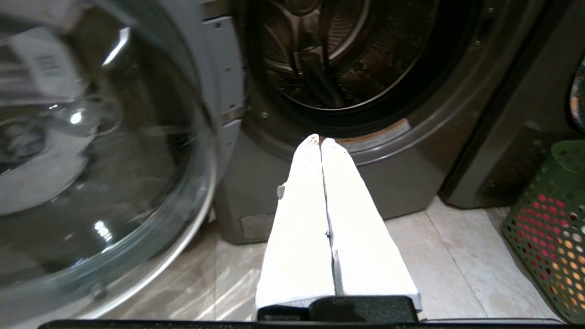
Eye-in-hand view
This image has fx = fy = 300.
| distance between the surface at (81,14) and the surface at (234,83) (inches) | 8.5 |
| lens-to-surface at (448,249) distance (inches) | 34.0 |
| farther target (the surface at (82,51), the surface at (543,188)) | surface at (543,188) |
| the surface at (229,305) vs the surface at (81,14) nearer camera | surface at (81,14) |
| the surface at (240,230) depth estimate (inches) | 31.6 |
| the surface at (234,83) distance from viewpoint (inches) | 17.5 |
